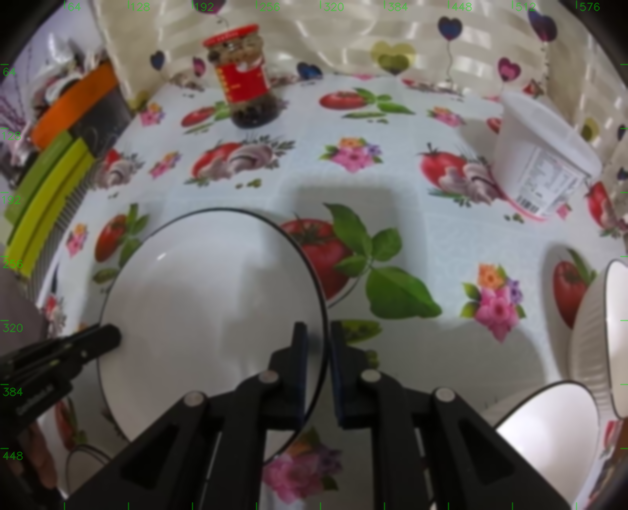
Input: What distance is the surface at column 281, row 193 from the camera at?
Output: 199 mm.
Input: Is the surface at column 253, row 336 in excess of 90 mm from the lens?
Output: yep
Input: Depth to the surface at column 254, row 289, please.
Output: 159 mm, roughly.
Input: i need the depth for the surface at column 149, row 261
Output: I'd estimate 169 mm.
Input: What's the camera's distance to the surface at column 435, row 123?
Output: Depth: 233 mm.
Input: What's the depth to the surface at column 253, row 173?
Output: Looks like 218 mm.
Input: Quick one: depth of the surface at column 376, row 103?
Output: It's roughly 265 mm from the lens.
